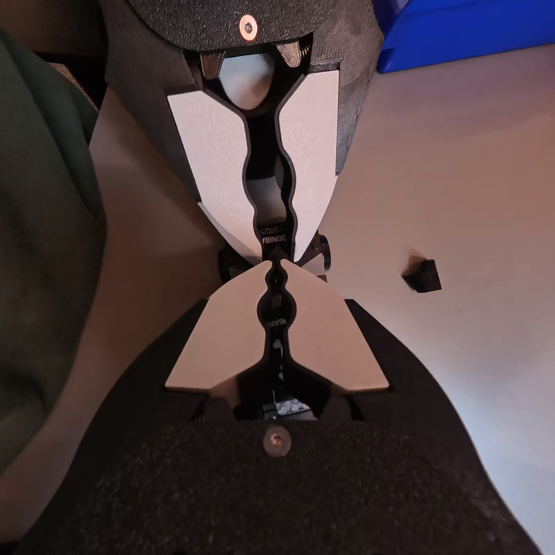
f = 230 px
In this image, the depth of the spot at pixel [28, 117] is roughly 133 millimetres.
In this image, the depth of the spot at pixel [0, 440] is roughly 142 millimetres.
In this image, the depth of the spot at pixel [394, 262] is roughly 194 millimetres.
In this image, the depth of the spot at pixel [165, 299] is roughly 181 millimetres.
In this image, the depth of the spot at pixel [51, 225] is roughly 144 millimetres.
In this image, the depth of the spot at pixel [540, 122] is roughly 206 millimetres.
